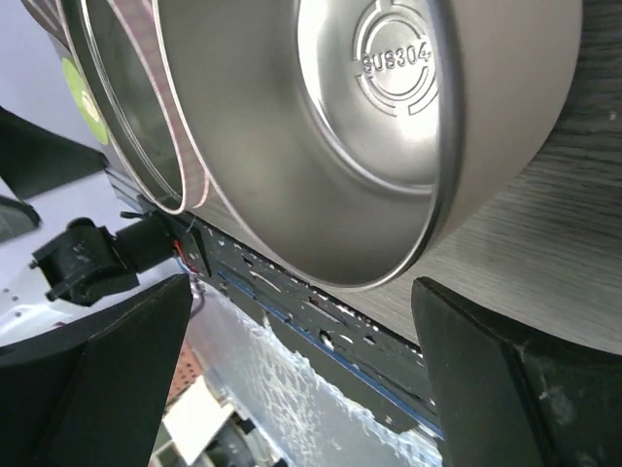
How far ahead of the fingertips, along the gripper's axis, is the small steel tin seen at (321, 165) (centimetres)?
4.7

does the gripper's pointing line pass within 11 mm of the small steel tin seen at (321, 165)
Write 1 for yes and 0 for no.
0

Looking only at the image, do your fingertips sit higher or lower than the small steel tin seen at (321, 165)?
lower

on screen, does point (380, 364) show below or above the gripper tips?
below

